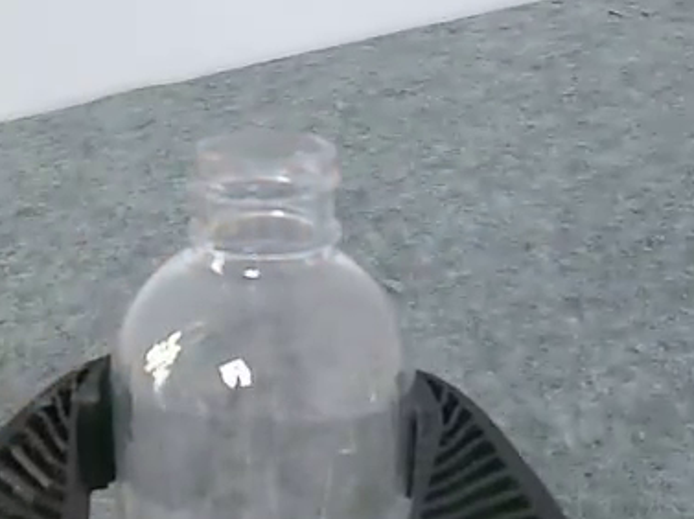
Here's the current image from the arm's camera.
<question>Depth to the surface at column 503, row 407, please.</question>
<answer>320 millimeters.</answer>
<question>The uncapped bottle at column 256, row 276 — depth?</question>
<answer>118 millimeters.</answer>
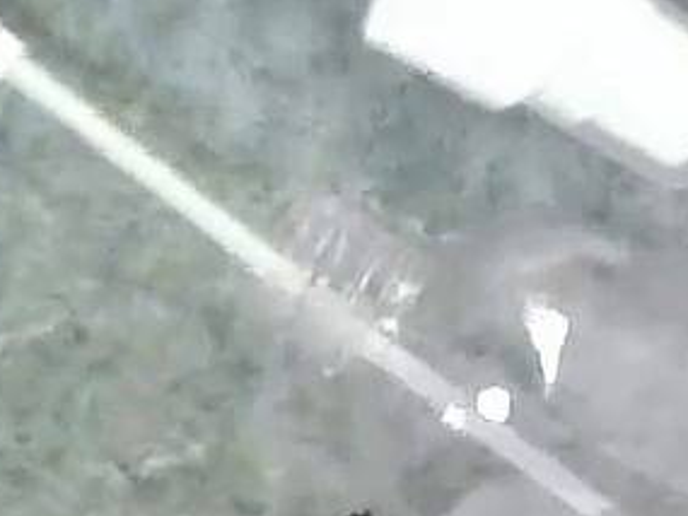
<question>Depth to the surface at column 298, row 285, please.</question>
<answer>150 millimeters.</answer>
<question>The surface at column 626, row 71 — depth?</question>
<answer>135 millimeters.</answer>
